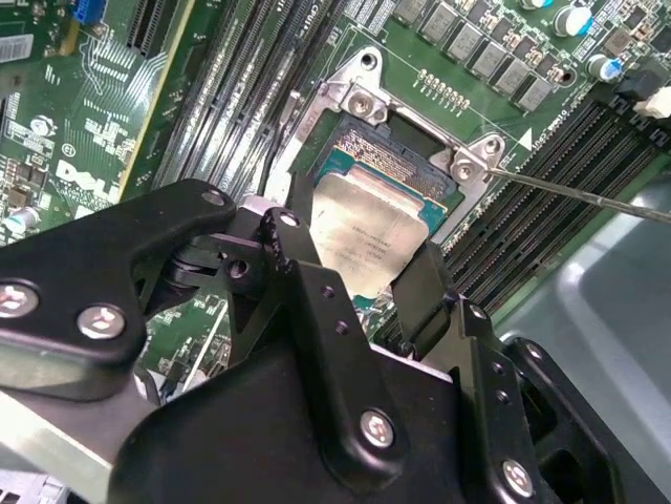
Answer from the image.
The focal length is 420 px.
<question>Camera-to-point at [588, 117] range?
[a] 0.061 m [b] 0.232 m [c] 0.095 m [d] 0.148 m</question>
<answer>d</answer>
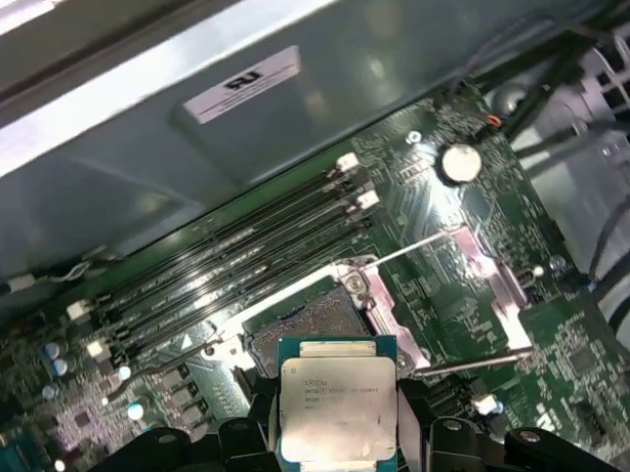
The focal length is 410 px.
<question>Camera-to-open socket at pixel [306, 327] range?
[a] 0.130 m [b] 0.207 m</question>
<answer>b</answer>
